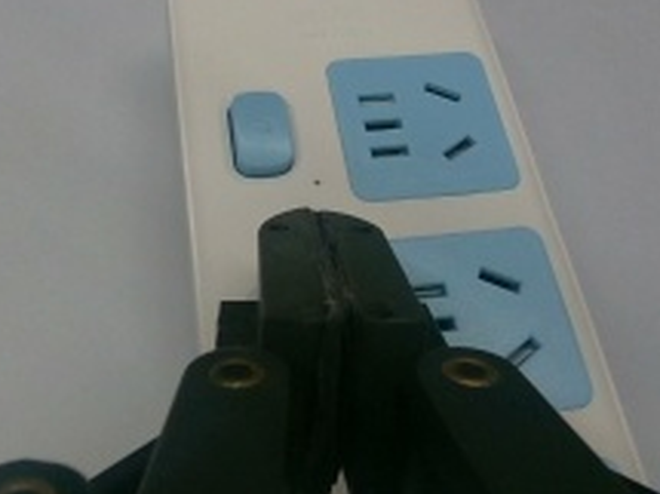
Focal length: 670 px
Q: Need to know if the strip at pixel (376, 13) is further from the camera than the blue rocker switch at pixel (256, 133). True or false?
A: true
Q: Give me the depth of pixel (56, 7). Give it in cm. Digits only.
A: 17.3
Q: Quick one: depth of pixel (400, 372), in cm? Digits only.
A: 7.7
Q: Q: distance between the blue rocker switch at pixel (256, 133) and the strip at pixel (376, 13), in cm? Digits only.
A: 4.4
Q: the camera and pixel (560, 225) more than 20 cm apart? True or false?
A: false
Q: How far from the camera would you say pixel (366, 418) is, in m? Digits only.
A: 0.077
